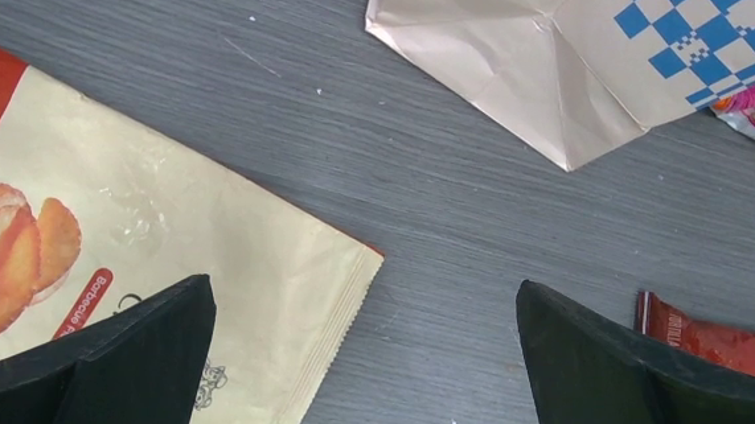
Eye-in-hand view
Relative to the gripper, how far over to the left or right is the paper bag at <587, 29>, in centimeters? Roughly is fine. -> Measured left/right from the fingertips, the paper bag at <587, 29> sits 10 cm to the right.
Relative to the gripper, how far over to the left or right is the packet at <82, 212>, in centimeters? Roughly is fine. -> Measured left/right from the fingertips, the packet at <82, 212> sits 14 cm to the left.
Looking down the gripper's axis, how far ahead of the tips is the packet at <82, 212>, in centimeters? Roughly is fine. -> In the pointing direction, the distance still to close between the jaws and the packet at <82, 212> is 8 cm.
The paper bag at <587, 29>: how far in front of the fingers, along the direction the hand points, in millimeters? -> The forward distance from the fingertips along the gripper's axis to the paper bag at <587, 29> is 135 mm.
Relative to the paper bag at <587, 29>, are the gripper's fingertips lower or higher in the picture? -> The gripper's fingertips are lower in the picture.
